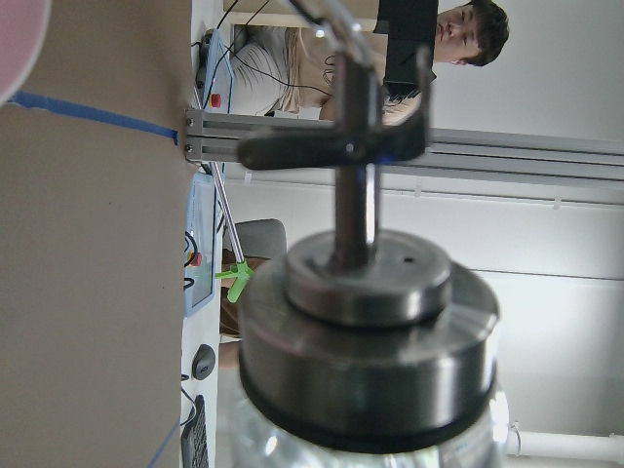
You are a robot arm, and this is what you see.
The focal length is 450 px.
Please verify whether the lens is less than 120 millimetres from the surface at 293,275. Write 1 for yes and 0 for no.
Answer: 0
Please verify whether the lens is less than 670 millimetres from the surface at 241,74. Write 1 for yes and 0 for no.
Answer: 0
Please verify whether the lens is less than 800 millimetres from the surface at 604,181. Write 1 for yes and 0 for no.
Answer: 1
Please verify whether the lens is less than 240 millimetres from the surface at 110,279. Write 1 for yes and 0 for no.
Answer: 0
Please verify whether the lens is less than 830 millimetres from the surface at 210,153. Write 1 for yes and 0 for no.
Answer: 1
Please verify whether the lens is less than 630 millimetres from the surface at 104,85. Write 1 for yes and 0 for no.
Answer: 1
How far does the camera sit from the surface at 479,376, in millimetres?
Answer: 163 millimetres
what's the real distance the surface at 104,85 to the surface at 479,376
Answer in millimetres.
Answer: 362 millimetres
